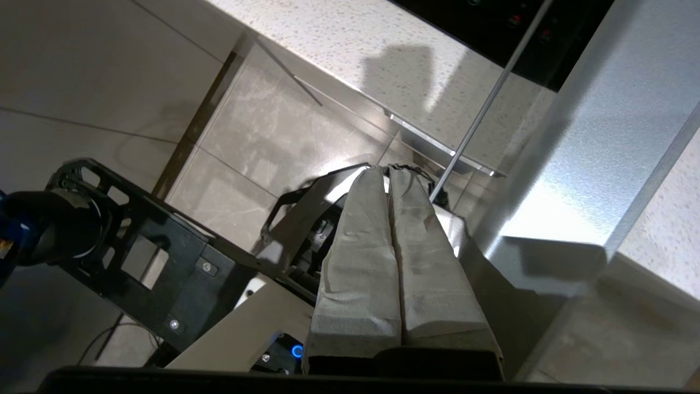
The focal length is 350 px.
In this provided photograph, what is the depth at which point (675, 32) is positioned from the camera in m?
0.32

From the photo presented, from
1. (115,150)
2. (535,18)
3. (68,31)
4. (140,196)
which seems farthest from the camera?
(115,150)

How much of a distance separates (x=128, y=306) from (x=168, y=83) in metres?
0.77

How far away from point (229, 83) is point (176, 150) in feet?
0.98

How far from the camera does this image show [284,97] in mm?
1202

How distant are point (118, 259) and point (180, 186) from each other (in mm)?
922

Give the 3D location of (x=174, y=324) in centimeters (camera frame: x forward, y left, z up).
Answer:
(46.7, 23.7, -17.0)

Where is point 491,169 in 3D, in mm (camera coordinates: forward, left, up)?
(368, -147, 30)

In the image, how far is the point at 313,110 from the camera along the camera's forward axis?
3.895 feet

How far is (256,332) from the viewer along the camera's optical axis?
0.34 meters

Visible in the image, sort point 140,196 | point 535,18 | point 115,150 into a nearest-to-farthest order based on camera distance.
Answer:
point 535,18, point 140,196, point 115,150

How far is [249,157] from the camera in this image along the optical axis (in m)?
1.26

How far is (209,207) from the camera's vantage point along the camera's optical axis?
132.0 cm

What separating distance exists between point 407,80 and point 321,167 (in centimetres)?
85.0

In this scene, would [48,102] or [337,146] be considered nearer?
[48,102]

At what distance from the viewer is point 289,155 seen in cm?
122.6

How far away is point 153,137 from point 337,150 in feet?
1.89

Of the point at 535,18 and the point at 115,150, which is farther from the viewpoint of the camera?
the point at 115,150

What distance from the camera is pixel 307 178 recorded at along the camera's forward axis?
1225 millimetres

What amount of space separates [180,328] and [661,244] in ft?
1.85

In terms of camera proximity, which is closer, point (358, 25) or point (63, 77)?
point (358, 25)

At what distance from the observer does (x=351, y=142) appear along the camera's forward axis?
117.5 cm

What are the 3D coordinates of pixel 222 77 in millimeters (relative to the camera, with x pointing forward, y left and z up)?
(1218, 451, 419)
